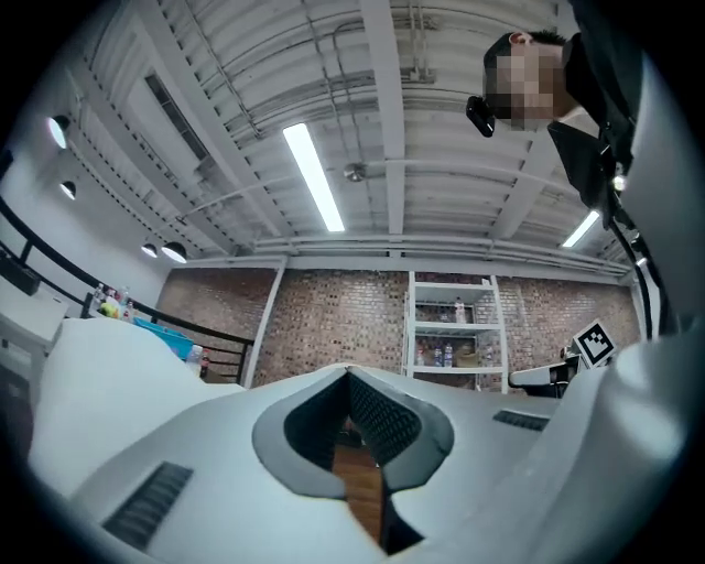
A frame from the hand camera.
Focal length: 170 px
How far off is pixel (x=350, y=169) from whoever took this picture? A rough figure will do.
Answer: 1.3 meters
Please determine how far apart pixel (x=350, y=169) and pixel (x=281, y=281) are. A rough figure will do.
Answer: 2.3 meters
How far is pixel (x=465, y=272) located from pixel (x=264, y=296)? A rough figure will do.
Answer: 3.4 meters
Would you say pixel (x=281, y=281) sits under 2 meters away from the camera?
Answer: Nope
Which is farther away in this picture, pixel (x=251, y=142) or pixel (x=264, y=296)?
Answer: Pixel (x=264, y=296)
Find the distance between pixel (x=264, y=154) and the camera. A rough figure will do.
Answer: 1.7 meters
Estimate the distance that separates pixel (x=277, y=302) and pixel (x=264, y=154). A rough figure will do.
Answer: 2.2 meters
